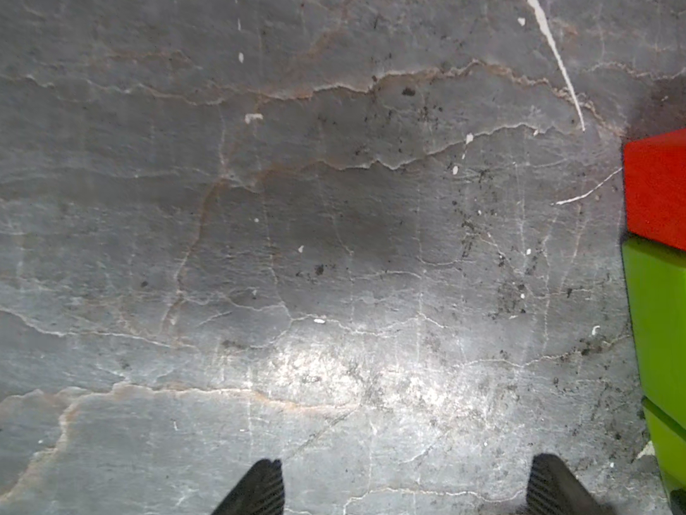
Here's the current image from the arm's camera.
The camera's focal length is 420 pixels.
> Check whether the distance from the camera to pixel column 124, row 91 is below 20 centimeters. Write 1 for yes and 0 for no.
1
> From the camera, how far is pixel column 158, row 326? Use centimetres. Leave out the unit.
13.3
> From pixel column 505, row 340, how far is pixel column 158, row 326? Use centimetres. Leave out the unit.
11.0
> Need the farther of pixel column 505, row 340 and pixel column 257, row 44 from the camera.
pixel column 505, row 340
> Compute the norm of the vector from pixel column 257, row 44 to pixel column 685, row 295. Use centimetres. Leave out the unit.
13.9
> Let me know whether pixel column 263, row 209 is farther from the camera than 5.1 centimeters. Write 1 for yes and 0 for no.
1
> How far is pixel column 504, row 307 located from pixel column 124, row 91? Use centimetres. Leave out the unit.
12.5
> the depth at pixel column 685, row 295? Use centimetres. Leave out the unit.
11.2
